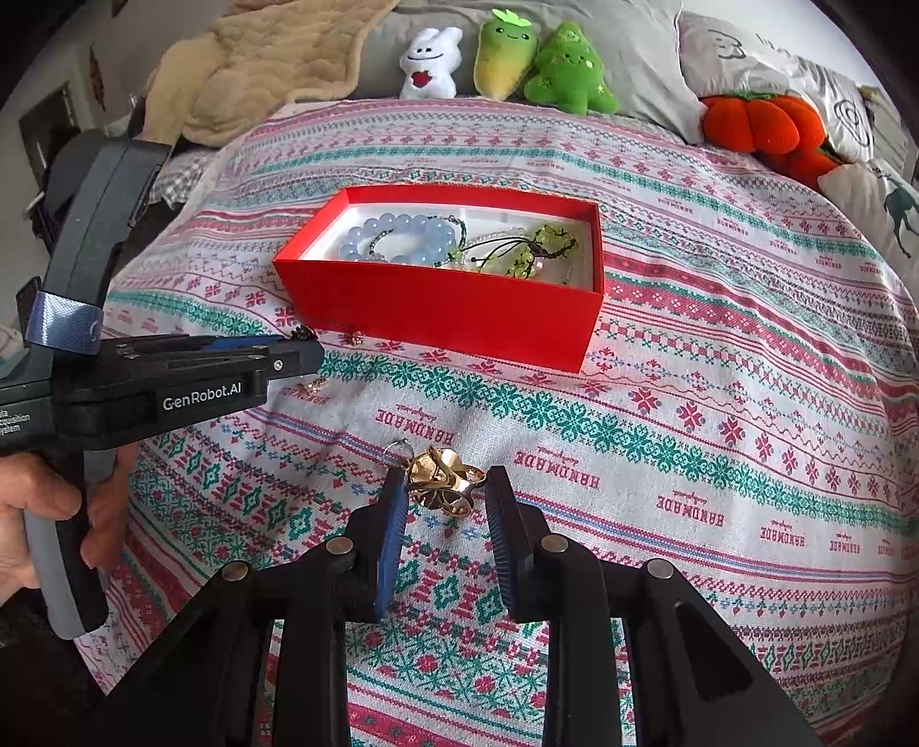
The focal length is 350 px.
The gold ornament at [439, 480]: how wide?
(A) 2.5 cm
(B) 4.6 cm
(A) 2.5 cm

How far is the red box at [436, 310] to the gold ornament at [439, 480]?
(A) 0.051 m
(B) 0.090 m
(B) 0.090 m

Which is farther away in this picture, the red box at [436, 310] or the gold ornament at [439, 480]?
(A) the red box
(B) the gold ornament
(A) the red box

